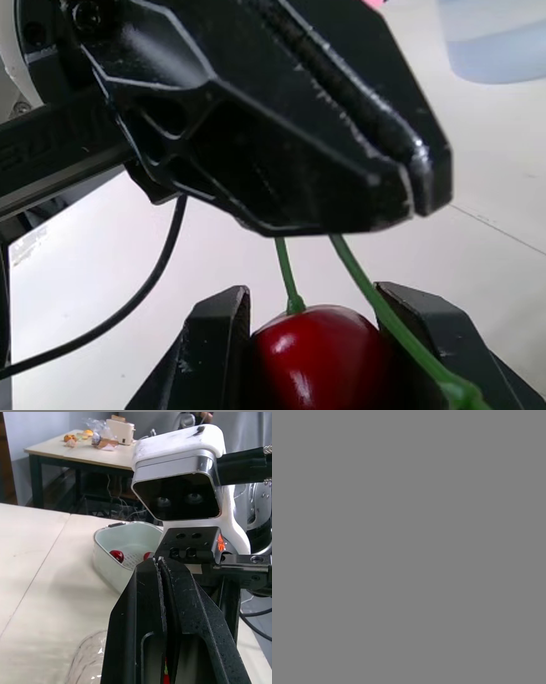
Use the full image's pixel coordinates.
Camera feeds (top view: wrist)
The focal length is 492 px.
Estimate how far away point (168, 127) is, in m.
0.072
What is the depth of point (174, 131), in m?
0.072
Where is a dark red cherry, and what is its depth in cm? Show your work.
Position in the image: (321, 391)
Edge pixels: (248, 365), (394, 365)
Apparent size = 394 − 248 = 146 px
Physical size ≈ 2.3 cm
Depth = focal length × physical size / apparent size = 492 × 2.3 / 146 = 7.8 cm
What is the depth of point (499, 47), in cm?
45.0
